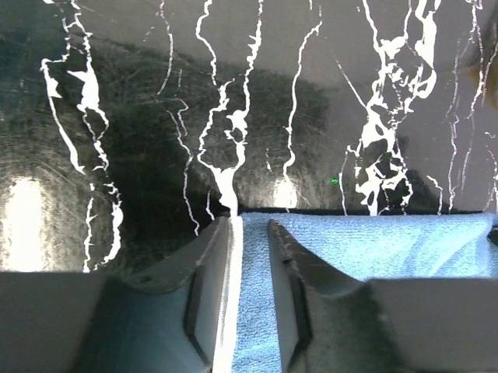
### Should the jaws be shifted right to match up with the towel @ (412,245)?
Yes.

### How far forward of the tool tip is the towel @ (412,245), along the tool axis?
Close to 2.1 cm.

